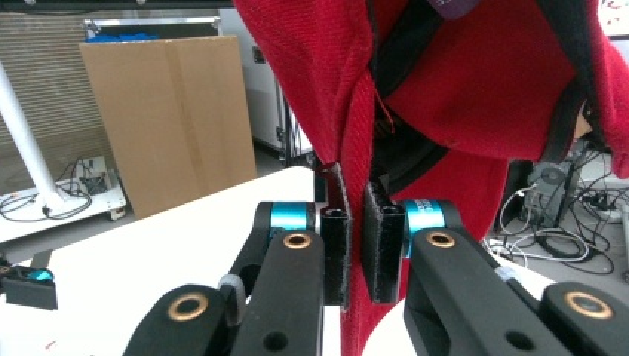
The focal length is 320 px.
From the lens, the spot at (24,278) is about 25.4 cm away.
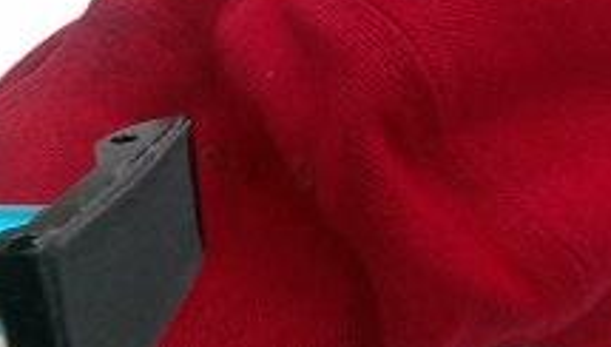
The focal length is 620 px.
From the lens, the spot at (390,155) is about 10.0 cm away.
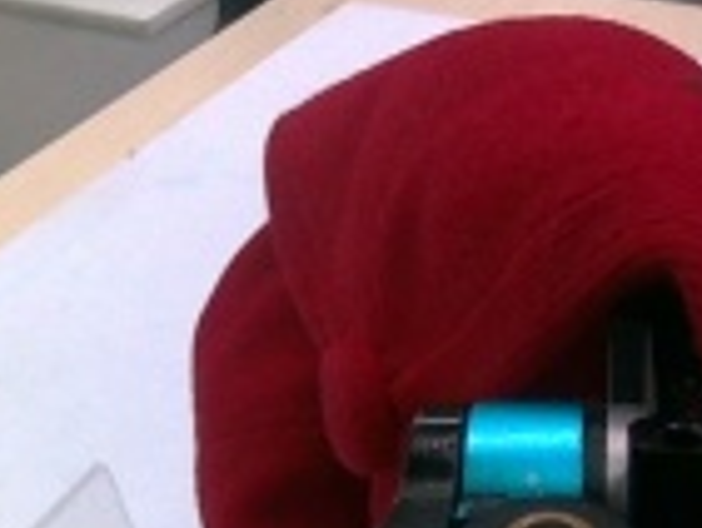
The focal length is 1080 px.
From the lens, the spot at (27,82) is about 215.5 cm away.
